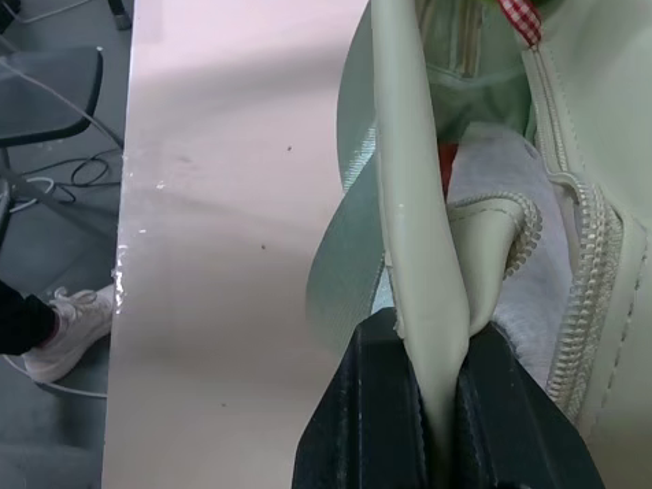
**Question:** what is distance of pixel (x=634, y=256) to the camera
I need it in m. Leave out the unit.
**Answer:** 0.081

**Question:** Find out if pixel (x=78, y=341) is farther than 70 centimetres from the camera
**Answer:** yes

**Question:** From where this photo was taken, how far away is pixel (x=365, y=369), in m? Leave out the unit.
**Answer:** 0.069

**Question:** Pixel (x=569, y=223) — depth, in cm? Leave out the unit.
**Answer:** 8.9

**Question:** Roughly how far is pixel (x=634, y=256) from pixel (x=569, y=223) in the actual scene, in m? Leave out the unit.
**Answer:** 0.012

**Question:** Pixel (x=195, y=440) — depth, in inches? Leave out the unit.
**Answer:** 8.9

